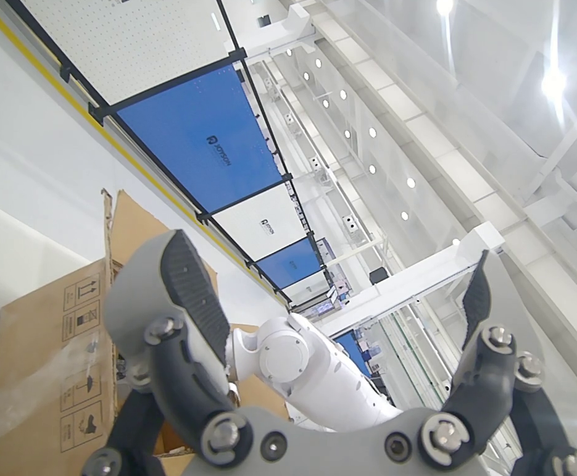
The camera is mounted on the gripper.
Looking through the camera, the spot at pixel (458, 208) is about 7.7m away.
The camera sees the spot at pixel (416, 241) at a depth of 9.3m.
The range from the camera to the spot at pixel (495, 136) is 6.3m.
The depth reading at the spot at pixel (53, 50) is 2.0m.
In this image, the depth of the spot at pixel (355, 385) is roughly 0.5m.
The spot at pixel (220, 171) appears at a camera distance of 3.2m.
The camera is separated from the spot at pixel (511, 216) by 6.6m.
